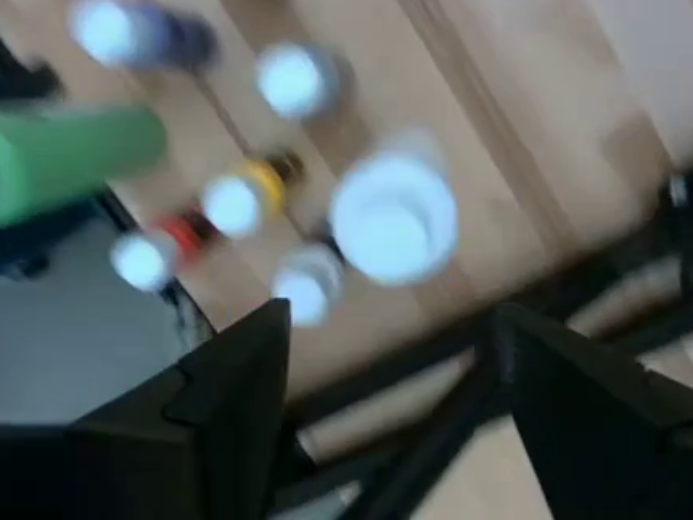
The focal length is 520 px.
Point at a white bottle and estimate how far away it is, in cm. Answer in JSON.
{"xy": [394, 203], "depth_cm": 18.4}
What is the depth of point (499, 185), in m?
0.327
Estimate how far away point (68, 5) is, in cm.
33.7
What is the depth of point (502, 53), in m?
0.305
